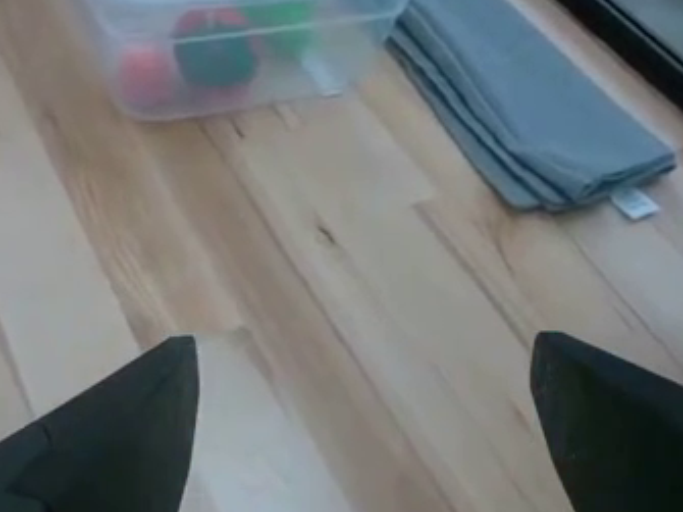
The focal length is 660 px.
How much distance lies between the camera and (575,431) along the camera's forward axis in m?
0.093

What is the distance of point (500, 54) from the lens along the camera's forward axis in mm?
427

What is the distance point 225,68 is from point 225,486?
0.189 meters

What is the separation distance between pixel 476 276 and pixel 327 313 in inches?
3.22

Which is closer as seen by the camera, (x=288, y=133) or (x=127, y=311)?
(x=127, y=311)

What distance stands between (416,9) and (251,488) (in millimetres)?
314

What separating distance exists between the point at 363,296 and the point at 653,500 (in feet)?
0.741

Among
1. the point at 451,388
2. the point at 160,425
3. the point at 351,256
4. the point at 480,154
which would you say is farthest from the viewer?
the point at 480,154

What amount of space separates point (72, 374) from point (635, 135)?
34.4cm

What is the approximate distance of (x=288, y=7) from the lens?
0.967 ft

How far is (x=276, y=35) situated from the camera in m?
0.308

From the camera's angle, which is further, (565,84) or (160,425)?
(565,84)

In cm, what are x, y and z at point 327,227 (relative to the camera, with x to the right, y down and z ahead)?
(-0.7, -1.4, 32.0)

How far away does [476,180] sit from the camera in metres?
0.369

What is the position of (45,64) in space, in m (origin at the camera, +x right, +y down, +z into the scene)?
(-0.154, -0.100, 0.334)

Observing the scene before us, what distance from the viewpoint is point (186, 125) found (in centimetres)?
33.6

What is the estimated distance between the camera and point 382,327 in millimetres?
294

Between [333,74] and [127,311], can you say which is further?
[333,74]

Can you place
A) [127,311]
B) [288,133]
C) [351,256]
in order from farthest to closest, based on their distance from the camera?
1. [288,133]
2. [351,256]
3. [127,311]

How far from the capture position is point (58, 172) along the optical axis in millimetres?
296

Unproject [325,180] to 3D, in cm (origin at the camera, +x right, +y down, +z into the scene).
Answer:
(-0.9, -3.8, 33.8)

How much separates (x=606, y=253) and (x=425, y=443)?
16.3 centimetres

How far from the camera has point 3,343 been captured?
0.242 meters
